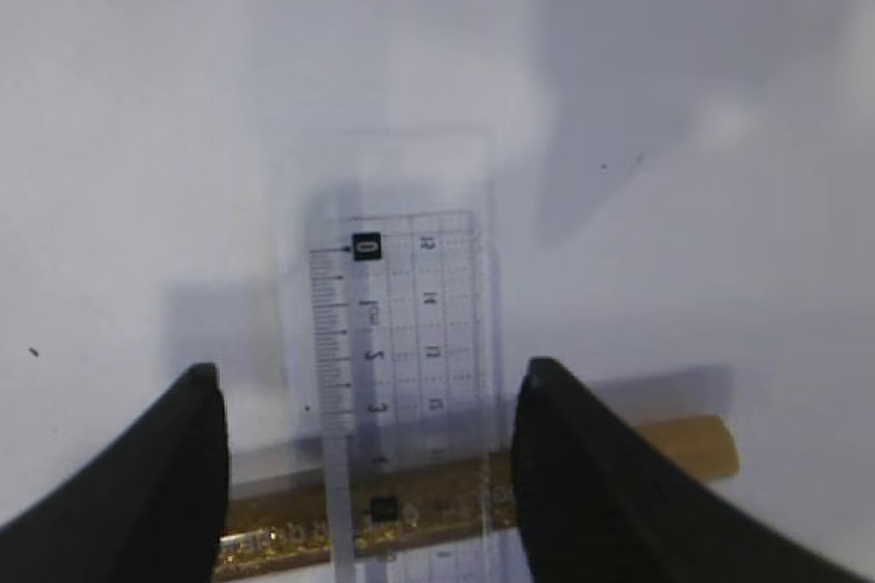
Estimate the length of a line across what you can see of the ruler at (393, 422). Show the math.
True span ≈ 3.4 cm
Edge pixels: (322, 428), (489, 415)
Span in pixels = √((489 - 322)² + (428 - 415)²) = 168 px
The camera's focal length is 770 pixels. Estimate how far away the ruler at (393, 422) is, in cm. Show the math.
Depth = focal length · true span / span in pixels = 770 · 3.4 / 168 = 15.6 cm
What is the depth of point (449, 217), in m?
0.150
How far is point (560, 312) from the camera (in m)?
0.155
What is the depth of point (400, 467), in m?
0.157
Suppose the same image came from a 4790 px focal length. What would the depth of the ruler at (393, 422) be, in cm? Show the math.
Depth = focal length · true span / span in pixels = 4790 · 3.4 / 168 = 96.9 cm
